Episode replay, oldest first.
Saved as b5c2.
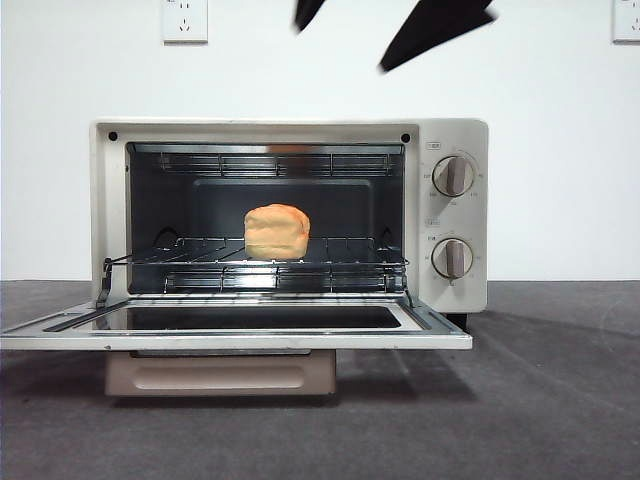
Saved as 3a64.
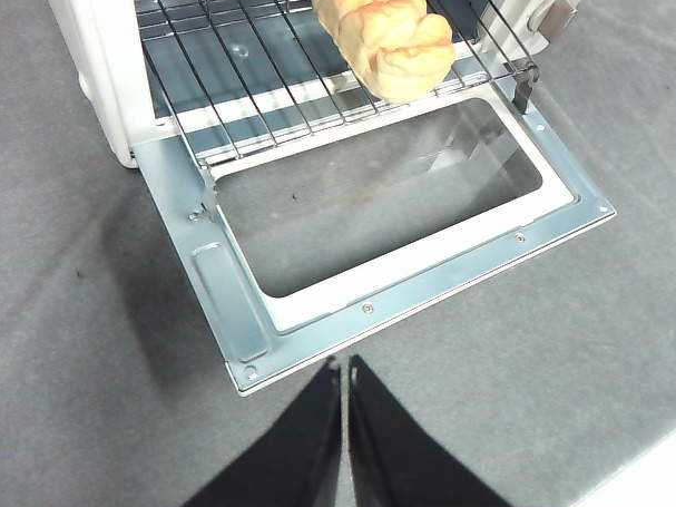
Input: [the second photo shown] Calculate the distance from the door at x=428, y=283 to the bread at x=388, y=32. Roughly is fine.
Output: 15 cm.
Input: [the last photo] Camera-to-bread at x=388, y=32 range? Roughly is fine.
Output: 29 cm.
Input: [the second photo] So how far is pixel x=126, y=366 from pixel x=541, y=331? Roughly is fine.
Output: 27 cm.
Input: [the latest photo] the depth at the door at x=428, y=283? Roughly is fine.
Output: 31 cm.
